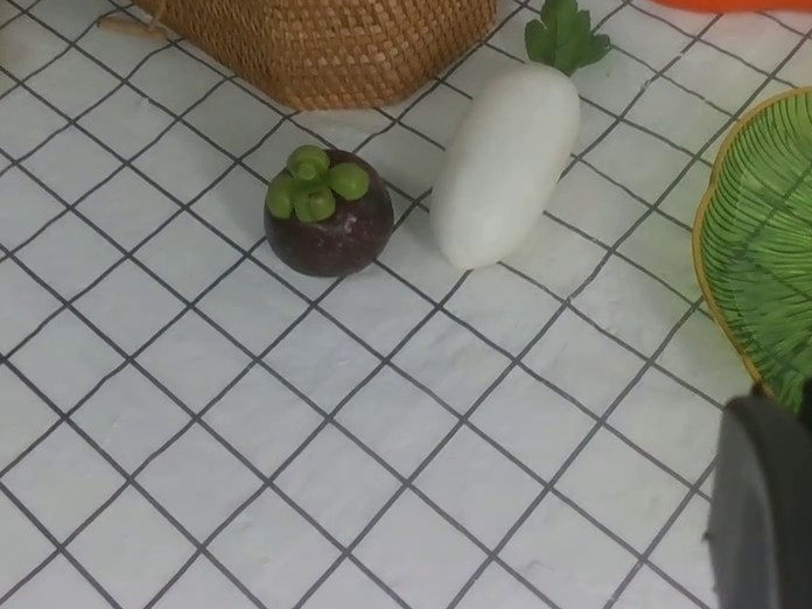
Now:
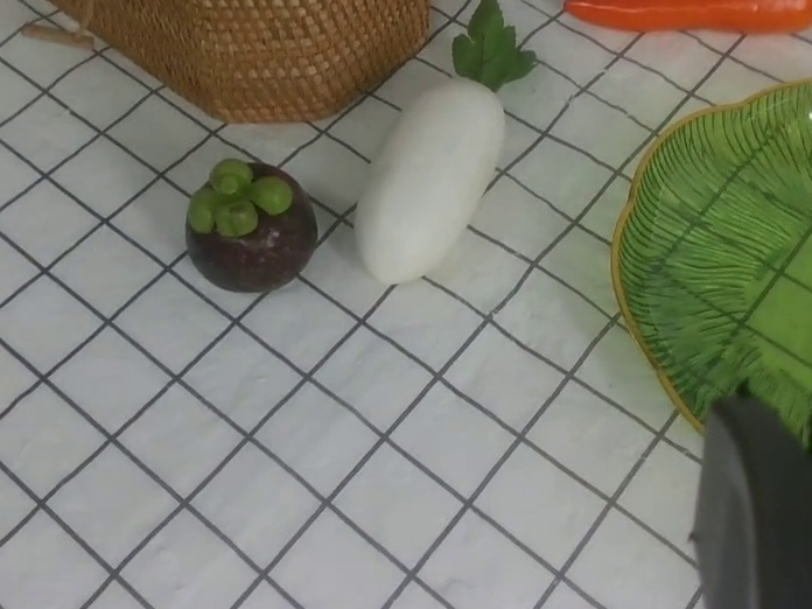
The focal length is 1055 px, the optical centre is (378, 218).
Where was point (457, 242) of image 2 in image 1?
[534, 227]
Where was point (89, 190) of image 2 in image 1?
[169, 177]
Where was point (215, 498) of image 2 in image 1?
[297, 478]
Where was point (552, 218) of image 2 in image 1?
[629, 204]
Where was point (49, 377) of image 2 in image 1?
[135, 358]
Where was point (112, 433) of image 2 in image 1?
[197, 413]
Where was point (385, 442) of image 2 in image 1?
[464, 425]
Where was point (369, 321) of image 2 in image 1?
[446, 306]
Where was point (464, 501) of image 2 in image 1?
[545, 483]
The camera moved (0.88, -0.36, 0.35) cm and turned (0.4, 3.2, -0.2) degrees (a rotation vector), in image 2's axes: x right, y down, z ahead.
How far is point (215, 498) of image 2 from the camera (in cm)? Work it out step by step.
Same point in image 1: (297, 478)
Lens distortion: small
Corrected for the turn = (297, 478) rotated by (-0.4, -3.2, 0.2) degrees = (236, 487)
Parallax in x = 236 - 215 = 21 px
Pixels from centre = 236 - 378 = -142 px
Depth = (focal length * move right - pixels from centre * move ahead) / parallax = (1055 * 0.88 - (-142) * 0.35) / 21 = (928.4 - (-49.7)) / 21 = 978.1 / 21 = 46.6 cm
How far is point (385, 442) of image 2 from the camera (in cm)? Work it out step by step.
Same point in image 1: (464, 425)
Lens distortion: small
Corrected for the turn = (464, 425) rotated by (-0.4, -3.2, 0.2) degrees = (404, 432)
Parallax in x = 404 - 385 = 19 px
Pixels from centre = 404 - 378 = 26 px
Depth = (focal length * move right - pixels from centre * move ahead) / parallax = (1055 * 0.88 - 26 * 0.35) / 19 = (928.4 - 9.1) / 19 = 919.3 / 19 = 48.4 cm
